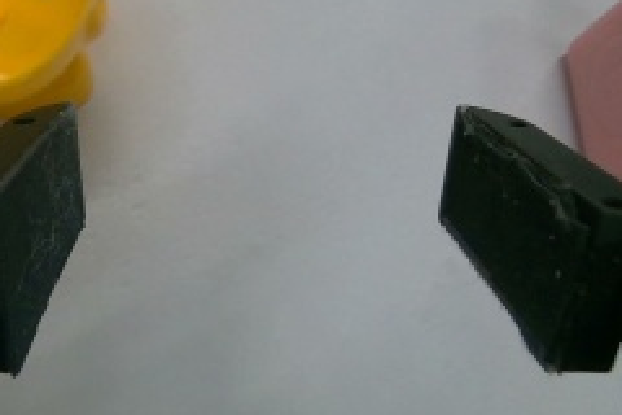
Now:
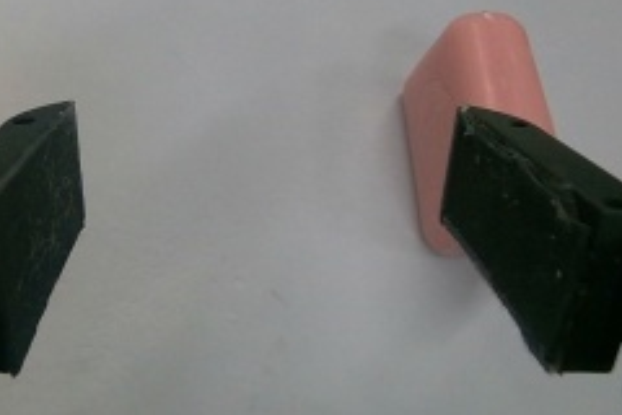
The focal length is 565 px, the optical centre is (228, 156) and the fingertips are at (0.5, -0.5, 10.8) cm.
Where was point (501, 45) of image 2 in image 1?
out of view
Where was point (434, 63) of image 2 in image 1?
out of view
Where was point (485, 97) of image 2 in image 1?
out of view
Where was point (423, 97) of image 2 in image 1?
[600, 53]
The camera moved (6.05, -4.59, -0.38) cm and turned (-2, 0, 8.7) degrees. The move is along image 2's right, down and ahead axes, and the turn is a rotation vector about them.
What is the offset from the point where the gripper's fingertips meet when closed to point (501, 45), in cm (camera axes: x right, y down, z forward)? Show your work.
In image 1: out of view, so can't triangulate
Estimated depth ≈ 19.3 cm
Right of the camera = (x − centre x) × depth ÷ focal length = (501 − 228) × 19.3 ÷ 565 = 9.3 cm
Down from the camera = (y − centre y) × depth ÷ focal length = (45 − 156) × 19.3 ÷ 565 = -3.8 cm
Offset = (right, down, depth) − fingertips = (9.3, -3.8, 19.3) − (0.5, -0.5, 10.8) = (8.8, -3.3, 8.5) cm
If I closed now, would that point be between the fingertips? no
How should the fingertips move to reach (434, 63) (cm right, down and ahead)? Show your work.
In image 1: out of view, so can't triangulate
Estimated depth ≈ 21.0 cm
Right of the camera = (x − centre x) × depth ÷ focal length = (434 − 228) × 21.0 ÷ 565 = 7.7 cm
Down from the camera = (y − centre y) × depth ÷ focal length = (63 − 156) × 21.0 ÷ 565 = -3.5 cm
Offset = (right, down, depth) − fingertips = (7.7, -3.5, 21.0) − (0.5, -0.5, 10.8) = (7.2, -3.0, 10.2) cm
If I closed now, would that point be between the fingertips? no
